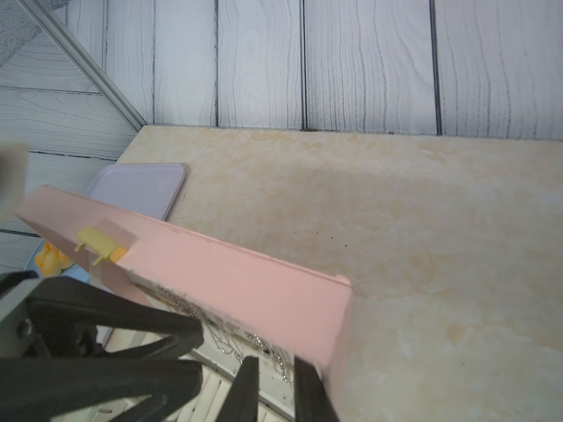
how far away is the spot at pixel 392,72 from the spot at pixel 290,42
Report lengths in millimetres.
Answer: I get 160 millimetres.
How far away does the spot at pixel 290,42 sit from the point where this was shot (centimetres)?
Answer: The spot at pixel 290,42 sits about 38.4 centimetres away.
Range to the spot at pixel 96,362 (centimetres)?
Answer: About 8.1 centimetres.
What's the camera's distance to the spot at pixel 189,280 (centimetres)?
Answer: Approximately 9.3 centimetres.
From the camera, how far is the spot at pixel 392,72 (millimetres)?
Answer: About 353 millimetres.
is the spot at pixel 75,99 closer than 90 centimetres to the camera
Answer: yes
